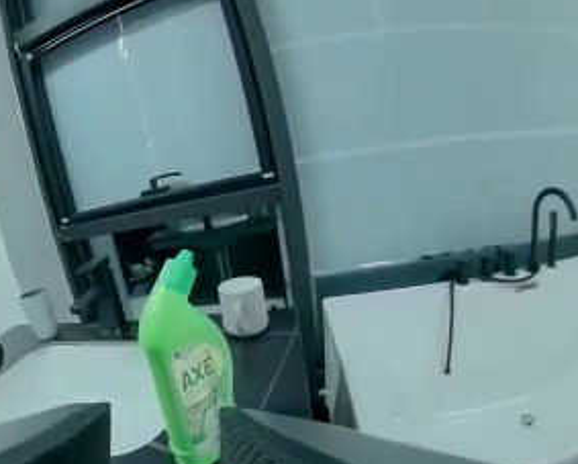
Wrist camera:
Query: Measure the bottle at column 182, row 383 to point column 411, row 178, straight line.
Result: ~108.2 centimetres
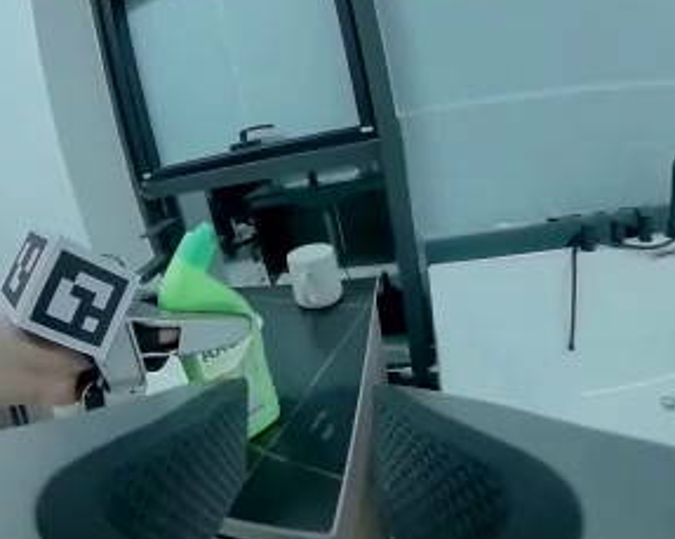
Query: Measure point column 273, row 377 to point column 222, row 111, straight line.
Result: ~97.0 centimetres
